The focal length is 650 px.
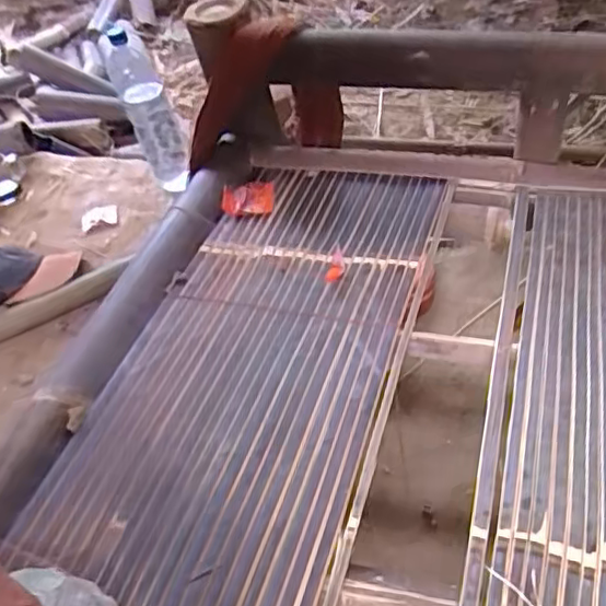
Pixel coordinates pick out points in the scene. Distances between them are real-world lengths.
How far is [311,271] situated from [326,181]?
178mm

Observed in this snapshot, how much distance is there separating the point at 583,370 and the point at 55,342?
913mm

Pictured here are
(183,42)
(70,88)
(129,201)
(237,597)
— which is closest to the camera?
(237,597)

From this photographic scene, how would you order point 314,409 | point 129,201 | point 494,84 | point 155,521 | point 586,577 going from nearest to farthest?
point 586,577 < point 155,521 < point 314,409 < point 494,84 < point 129,201

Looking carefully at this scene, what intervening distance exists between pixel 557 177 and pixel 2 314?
937mm

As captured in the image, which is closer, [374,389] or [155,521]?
[155,521]

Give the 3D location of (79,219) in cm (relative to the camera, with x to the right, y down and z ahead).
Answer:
(-42.9, -16.1, 136.2)

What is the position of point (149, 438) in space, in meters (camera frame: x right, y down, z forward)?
(-0.123, 0.111, 0.547)

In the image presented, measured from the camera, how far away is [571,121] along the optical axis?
69.98 inches

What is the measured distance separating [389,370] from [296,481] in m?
0.126

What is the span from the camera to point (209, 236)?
0.727 meters

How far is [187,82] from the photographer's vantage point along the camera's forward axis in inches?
87.72

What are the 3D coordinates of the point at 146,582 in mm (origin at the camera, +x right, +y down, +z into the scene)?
(-106, 193, 456)

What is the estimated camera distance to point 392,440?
2.958 feet

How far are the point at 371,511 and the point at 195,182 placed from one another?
1.541ft

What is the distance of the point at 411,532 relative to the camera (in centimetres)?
80.3

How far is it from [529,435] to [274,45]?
51.8 centimetres

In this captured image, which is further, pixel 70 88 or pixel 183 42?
pixel 183 42

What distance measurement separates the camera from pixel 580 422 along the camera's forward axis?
47.5 cm

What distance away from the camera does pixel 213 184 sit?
0.790 metres

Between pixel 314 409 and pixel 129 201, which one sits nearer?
pixel 314 409

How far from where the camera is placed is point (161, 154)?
1.316 metres

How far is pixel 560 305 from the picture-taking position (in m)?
0.558
